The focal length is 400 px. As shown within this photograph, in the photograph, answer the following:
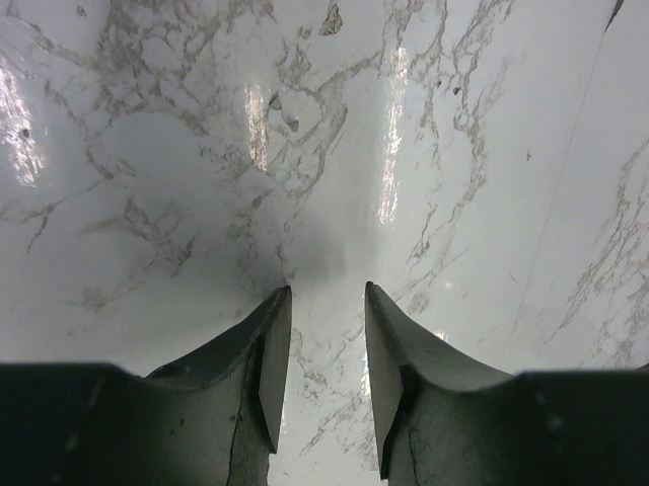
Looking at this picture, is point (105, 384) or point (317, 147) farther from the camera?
point (317, 147)

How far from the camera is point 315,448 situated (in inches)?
8.09

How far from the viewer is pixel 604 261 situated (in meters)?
0.259

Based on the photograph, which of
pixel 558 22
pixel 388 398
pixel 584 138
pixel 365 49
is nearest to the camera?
pixel 388 398

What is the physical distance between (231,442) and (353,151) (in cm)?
10.2

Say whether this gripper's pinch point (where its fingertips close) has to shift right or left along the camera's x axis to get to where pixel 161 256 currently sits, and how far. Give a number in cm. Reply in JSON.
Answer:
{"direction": "left", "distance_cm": 5.1}

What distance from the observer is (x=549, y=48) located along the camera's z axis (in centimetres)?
15.7

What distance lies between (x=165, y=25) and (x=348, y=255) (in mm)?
97

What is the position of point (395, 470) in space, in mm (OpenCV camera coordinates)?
(13, 45, 78)

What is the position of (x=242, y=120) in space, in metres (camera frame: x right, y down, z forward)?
(-0.026, -0.037, 0.117)

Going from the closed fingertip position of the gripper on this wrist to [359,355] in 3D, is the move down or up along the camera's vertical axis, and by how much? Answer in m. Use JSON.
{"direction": "down", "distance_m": 0.034}

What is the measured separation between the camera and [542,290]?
0.780 feet

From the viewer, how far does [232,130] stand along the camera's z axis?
0.384 ft

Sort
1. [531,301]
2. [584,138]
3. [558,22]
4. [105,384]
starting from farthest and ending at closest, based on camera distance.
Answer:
[531,301] → [584,138] → [558,22] → [105,384]

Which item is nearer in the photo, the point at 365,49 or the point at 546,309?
the point at 365,49

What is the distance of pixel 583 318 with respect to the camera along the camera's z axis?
0.922ft

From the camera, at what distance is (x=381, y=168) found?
0.147 meters

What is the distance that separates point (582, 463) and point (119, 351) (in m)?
0.138

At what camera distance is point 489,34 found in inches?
5.59

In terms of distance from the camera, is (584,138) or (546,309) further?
(546,309)

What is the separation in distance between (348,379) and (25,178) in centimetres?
15.1

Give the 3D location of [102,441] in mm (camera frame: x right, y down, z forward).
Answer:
(-19, 17, 34)

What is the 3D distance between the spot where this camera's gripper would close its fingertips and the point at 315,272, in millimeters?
10

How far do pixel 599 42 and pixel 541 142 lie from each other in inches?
1.82

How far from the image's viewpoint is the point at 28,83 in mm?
92

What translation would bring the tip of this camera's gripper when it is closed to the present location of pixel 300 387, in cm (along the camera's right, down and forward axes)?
(-1.2, 4.6, 3.0)

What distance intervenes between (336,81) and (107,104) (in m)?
0.065
